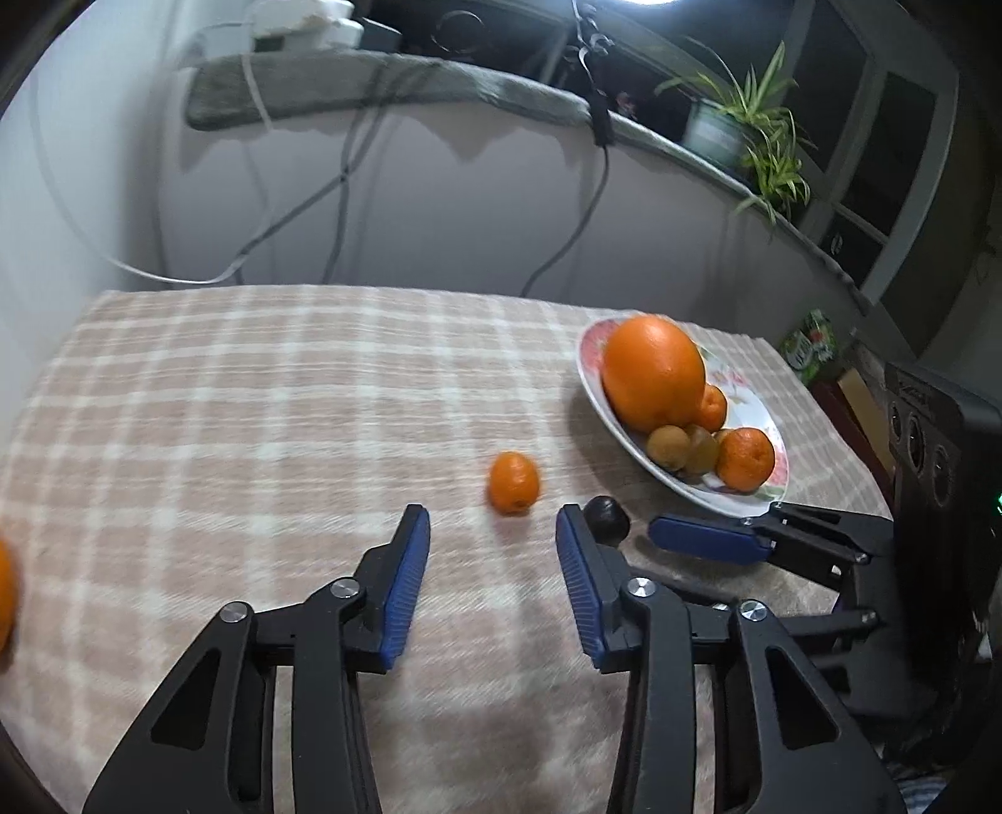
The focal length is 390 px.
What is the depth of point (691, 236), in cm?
48.3
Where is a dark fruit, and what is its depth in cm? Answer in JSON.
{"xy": [607, 521], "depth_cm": 16.8}
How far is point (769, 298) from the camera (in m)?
0.620
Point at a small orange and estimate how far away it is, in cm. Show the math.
Location: (513, 481)
Edge pixels: (513, 451), (513, 513)
Span in pixels = 513 − 451 = 62 px
Physical span ≈ 2.9 cm
Depth = focal length × physical span ÷ span in pixels = 390 × 2.9 ÷ 62 = 18.2 cm
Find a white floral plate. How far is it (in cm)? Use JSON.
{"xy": [746, 411], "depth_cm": 26.2}
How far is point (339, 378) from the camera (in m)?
0.204
